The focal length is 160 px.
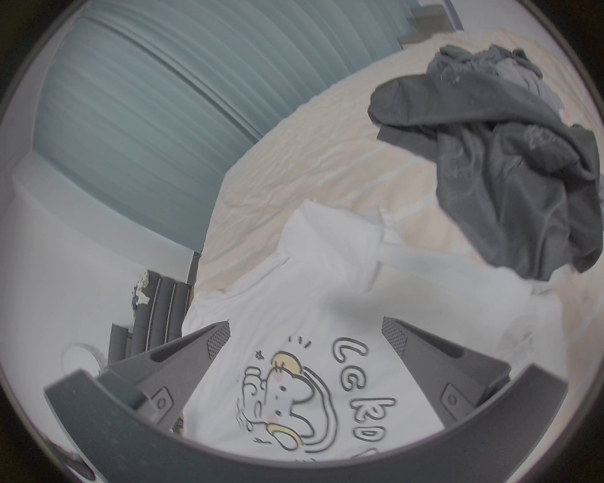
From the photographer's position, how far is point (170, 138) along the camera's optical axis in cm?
90.5

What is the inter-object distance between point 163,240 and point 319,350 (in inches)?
86.16

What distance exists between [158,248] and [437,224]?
7.387 ft

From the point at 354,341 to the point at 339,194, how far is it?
220mm

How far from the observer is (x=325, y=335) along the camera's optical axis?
0.171m

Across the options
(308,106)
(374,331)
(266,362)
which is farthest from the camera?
(308,106)

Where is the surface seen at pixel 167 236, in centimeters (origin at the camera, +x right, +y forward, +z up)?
(-160.1, 159.3, 6.8)

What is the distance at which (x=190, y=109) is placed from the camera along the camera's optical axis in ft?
2.605

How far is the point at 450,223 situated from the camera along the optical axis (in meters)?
0.143

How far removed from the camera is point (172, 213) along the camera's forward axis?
1417 mm

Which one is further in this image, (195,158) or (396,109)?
(195,158)

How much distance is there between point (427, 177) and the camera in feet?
0.588

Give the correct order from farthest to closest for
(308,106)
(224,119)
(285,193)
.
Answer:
(224,119), (308,106), (285,193)

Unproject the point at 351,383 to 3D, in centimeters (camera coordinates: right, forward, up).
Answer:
(5.1, 13.0, -14.5)

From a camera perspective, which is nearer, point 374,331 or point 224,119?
point 374,331

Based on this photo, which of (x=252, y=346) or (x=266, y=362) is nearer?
(x=266, y=362)

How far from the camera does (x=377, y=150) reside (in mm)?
255

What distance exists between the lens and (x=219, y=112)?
2.841ft

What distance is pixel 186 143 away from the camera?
3.220ft

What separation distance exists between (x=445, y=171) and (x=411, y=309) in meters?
0.171

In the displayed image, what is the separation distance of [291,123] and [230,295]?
0.754 m

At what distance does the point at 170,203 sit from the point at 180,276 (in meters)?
0.850

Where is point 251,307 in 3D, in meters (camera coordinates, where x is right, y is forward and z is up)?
(-0.089, 0.271, -0.116)
